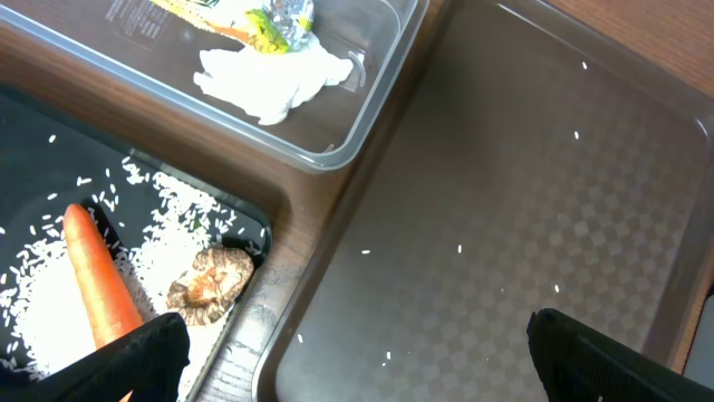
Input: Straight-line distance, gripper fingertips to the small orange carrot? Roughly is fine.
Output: 22 cm
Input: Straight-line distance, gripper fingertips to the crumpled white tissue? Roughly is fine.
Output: 21 cm
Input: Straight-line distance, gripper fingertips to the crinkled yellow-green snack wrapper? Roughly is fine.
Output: 19 cm
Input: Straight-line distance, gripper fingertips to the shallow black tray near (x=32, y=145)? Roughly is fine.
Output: 30 cm
